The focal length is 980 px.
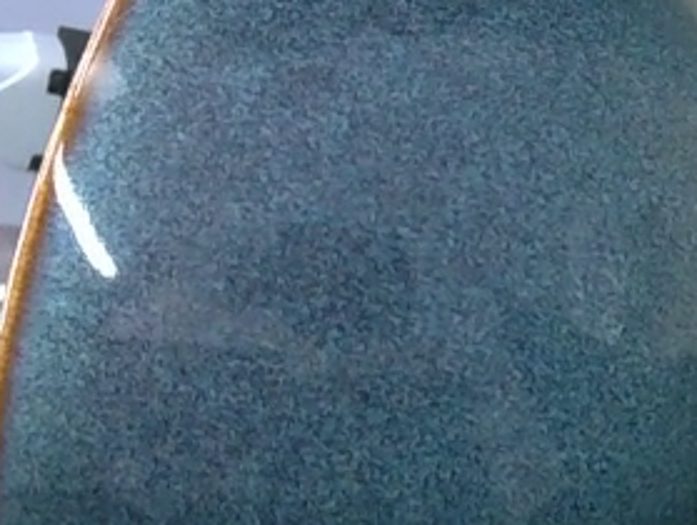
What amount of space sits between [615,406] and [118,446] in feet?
0.139

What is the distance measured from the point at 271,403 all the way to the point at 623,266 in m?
0.033

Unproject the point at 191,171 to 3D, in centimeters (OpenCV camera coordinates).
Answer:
(-1.3, -0.7, 8.0)

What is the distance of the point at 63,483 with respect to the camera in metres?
0.081

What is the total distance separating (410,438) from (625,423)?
20 millimetres

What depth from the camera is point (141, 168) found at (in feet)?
0.262

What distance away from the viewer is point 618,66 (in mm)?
89

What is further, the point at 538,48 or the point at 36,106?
the point at 36,106

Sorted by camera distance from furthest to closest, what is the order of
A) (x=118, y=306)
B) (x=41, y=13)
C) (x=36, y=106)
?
(x=41, y=13), (x=36, y=106), (x=118, y=306)

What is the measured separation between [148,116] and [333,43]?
0.054ft

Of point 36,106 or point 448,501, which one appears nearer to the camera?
point 448,501

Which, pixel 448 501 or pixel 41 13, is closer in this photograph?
pixel 448 501

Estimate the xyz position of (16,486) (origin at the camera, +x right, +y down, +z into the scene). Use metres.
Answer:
(-0.027, 0.018, 0.083)

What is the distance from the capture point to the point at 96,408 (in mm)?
80

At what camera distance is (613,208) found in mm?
86

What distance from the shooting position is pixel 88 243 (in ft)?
0.261

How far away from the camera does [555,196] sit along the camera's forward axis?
84 mm

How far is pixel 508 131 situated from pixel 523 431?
0.084ft

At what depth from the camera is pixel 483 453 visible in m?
0.084

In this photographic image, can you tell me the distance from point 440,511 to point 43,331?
36 mm

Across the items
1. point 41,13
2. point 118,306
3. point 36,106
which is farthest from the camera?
point 41,13

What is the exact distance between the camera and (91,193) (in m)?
0.080

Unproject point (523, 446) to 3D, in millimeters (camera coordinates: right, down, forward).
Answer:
(15, 16, 84)
